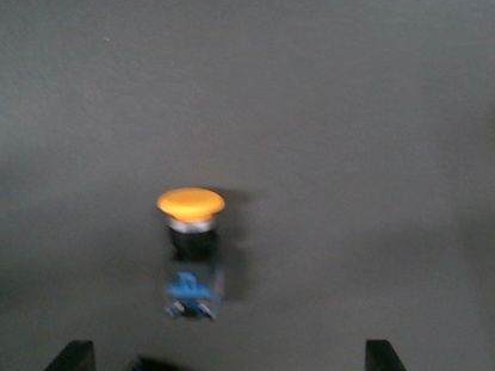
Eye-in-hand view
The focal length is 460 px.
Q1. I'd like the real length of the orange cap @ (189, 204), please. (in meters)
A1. 0.041 meters, roughly.

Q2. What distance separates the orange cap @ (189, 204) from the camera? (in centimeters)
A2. Its depth is about 28.4 centimeters.

